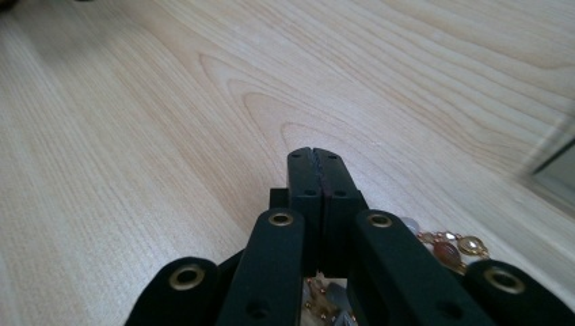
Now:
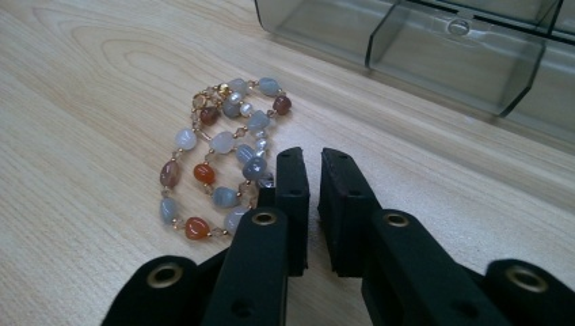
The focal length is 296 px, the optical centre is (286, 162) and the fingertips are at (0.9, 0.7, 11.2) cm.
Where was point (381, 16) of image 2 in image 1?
out of view
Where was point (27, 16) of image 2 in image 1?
[193, 64]
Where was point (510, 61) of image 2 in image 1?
out of view
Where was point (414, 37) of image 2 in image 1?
out of view
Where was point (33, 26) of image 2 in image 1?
[198, 79]
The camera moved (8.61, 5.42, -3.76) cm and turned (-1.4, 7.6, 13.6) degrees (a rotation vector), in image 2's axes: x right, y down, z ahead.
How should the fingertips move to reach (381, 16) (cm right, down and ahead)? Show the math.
In image 1: out of view, so can't triangulate
Estimated depth ≈ 16.5 cm
Right of the camera = (x - centre x) * depth / focal length = (381 - 286) * 16.5 / 296 = 5.3 cm
Down from the camera = (y - centre y) * depth / focal length = (16 - 162) * 16.5 / 296 = -8.1 cm
Offset = (right, down, depth) - fingertips = (5.3, -8.1, 16.5) - (0.9, 0.7, 11.2) = (4.4, -8.8, 5.3) cm
Between the fingers? no
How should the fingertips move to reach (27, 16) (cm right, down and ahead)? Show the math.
In image 1: (193, 64)
Lens distortion: small
Without the rotation = (193, 64) rotated by (1.4, -7.6, -13.6) degrees = (124, 81)
Shift in x = 124 - 27 = 97 px
Pixels from centre = 124 - 286 = -162 px
Depth = (focal length * move right - pixels from centre * move ahead) / shift = (296 * 8.61 - (-162) * (-3.76)) / 97 = (2548.56 - 609.12) / 97 = 1939.44 / 97 = 20.0 cm
Right of the camera = (x - centre x) * depth / focal length = (27 - 286) * 20.0 / 296 = -17.5 cm
Down from the camera = (y - centre y) * depth / focal length = (16 - 162) * 20.0 / 296 = -9.9 cm
Offset = (right, down, depth) - fingertips = (-17.5, -9.9, 20.0) - (0.9, 0.7, 11.2) = (-18.4, -10.6, 8.8) cm
Between the fingers? no
